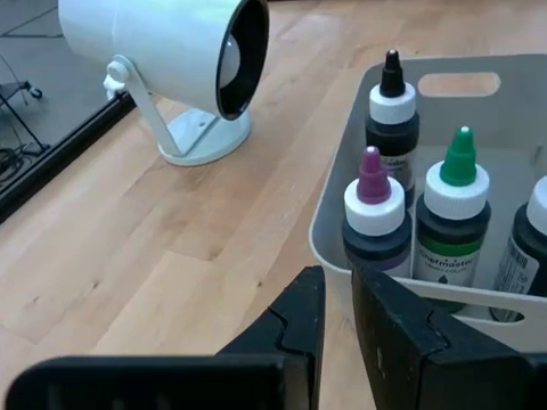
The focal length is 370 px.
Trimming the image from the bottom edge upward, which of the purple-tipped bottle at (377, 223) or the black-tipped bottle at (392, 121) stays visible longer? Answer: the black-tipped bottle
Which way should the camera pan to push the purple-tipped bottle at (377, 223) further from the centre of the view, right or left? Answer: left
